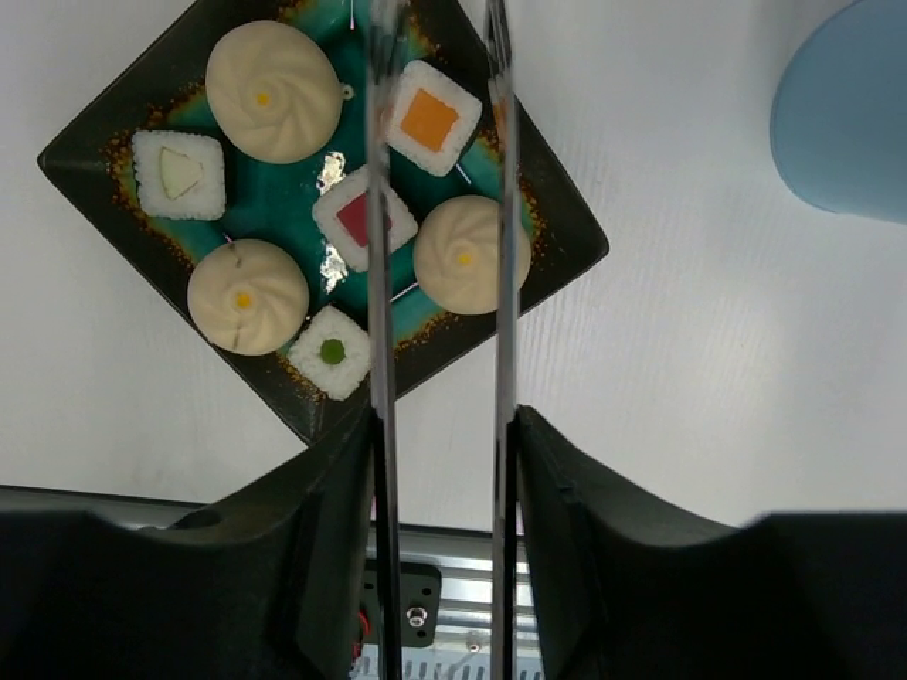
By how much, and which way, is the food located at <272, 71> off to the side of the gripper? (in centimeters) Number only. Use signs: + is right.
Answer: -7.6
would 30 centimeters of forward travel leave the gripper short of the food located at <272, 71>
Write 1 for yes and 0 for no.
Answer: 0
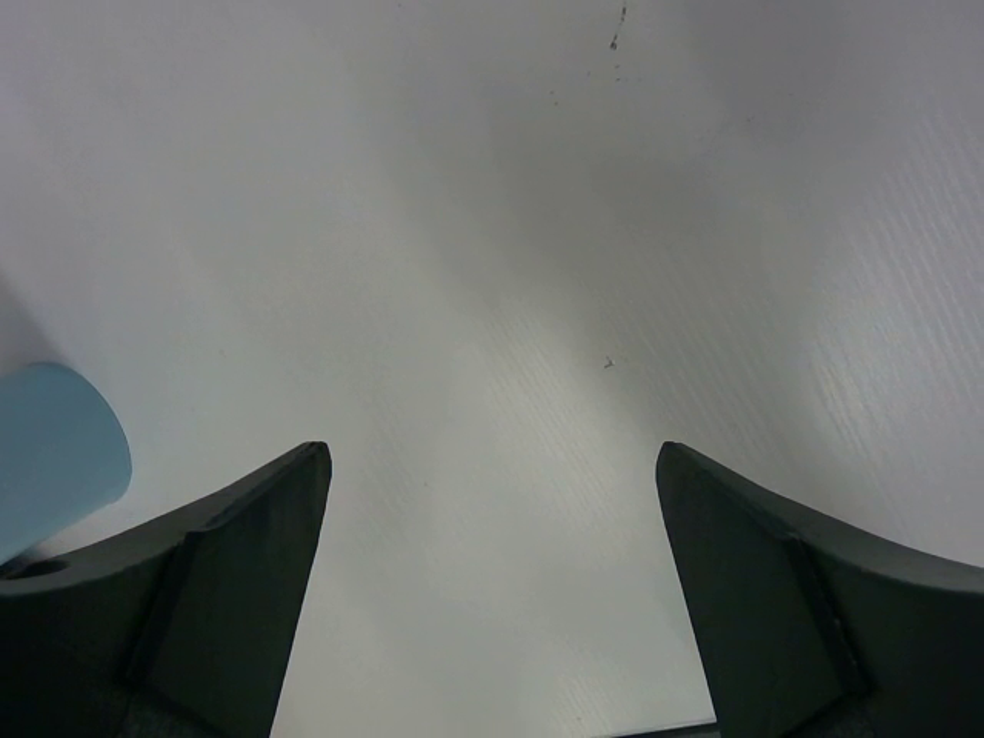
By how much, and which way, is the lunch box located at <54, 454> off to the side of the gripper? (in centimeters) Number only. Use signs: + is right.
Answer: -25.6
would 7 centimeters of forward travel leave the gripper short of the lunch box located at <54, 454>
Write 1 for yes and 0 for no.
Answer: 1
